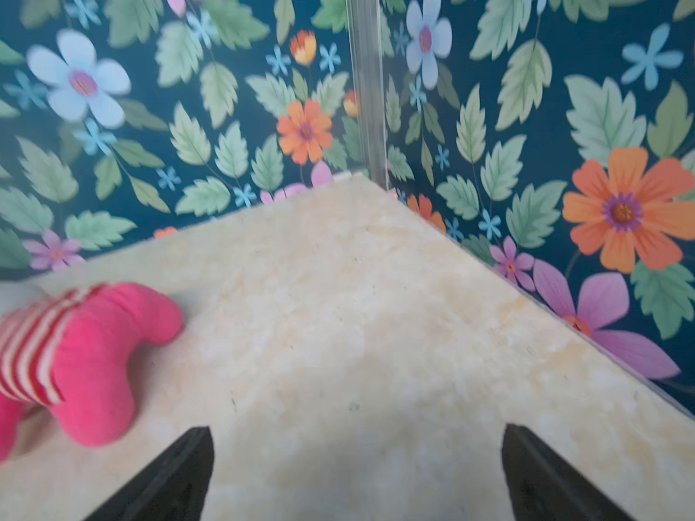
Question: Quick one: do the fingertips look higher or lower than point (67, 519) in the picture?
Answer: The fingertips are higher in the picture.

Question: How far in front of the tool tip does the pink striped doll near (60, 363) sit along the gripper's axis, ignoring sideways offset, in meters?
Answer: 0.073 meters in the pointing direction.

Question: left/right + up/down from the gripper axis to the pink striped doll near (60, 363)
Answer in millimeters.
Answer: You'd move 165 millimeters to the left and 37 millimeters down.

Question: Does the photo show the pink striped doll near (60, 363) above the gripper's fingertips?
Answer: Yes.

